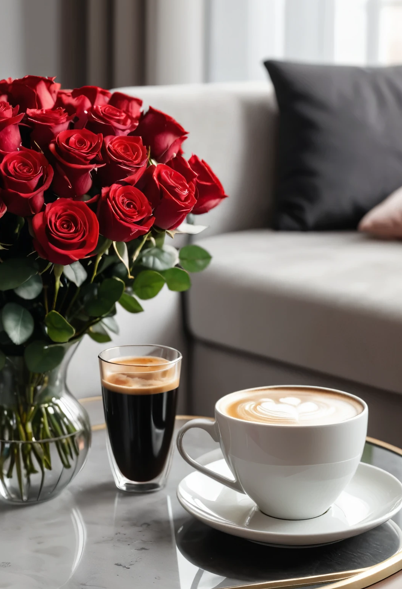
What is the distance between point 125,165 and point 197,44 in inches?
103

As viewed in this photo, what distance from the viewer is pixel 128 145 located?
2.32 ft

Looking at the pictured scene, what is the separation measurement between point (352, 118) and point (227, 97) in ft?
1.07

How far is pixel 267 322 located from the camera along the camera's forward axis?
64.0 inches

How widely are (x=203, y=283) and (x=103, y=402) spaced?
3.26 feet

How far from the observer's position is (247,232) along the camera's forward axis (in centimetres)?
212

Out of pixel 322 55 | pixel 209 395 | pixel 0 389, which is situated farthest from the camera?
pixel 322 55

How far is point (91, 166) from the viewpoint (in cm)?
68

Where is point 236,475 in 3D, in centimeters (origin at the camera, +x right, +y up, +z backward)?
(3, -15, -68)

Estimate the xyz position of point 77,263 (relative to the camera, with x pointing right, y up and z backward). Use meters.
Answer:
(-0.11, 0.03, -0.73)

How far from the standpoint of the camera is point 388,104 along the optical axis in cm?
207

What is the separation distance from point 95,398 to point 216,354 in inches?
28.5

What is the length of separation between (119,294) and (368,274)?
0.93m

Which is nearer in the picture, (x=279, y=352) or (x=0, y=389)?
(x=0, y=389)

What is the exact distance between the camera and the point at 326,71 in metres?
2.09

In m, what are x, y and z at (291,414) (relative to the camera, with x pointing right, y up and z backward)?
(0.08, -0.10, -0.68)

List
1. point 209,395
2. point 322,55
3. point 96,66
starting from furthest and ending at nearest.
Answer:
1. point 96,66
2. point 322,55
3. point 209,395

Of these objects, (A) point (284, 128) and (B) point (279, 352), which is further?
(A) point (284, 128)

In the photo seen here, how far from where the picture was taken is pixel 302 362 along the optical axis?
1.56 meters

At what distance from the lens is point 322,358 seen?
4.97 feet

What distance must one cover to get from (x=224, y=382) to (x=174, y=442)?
2.95 feet

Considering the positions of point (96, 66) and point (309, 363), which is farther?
point (96, 66)

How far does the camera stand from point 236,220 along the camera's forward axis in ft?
7.06
